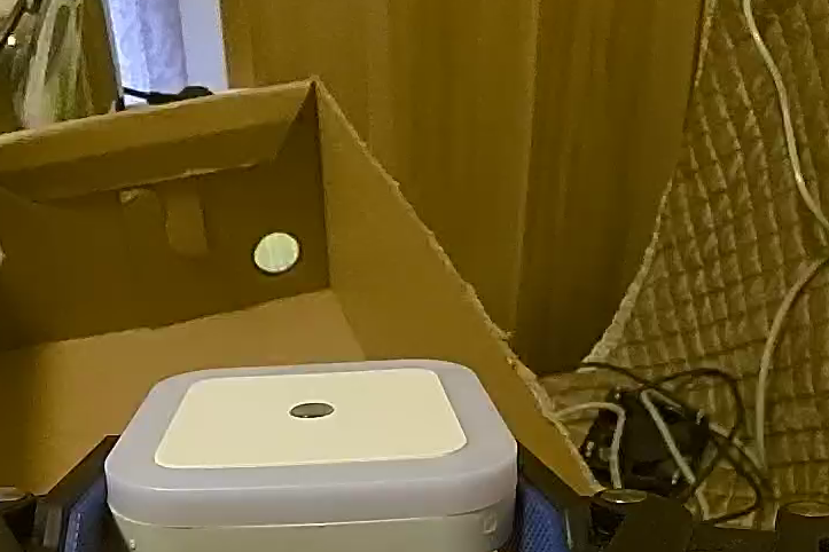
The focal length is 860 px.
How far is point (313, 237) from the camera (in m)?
0.471
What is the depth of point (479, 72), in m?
0.800
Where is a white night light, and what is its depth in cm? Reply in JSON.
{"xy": [310, 490], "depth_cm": 10.3}
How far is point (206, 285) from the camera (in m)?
0.466
